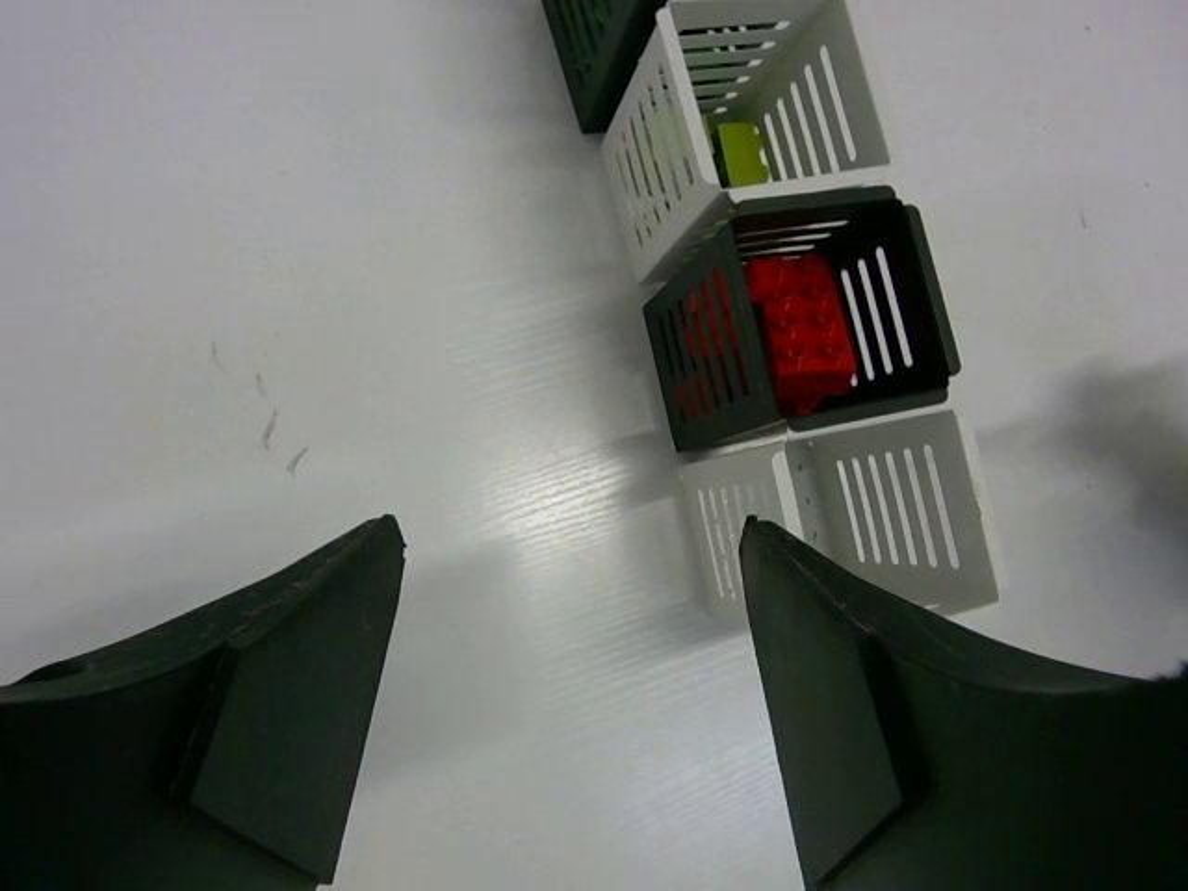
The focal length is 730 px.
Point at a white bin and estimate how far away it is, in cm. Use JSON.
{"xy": [776, 65], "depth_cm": 32.8}
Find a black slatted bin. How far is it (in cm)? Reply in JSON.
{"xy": [702, 325], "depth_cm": 29.5}
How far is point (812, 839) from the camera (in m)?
0.104
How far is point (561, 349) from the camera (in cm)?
34.7
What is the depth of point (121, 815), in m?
0.064
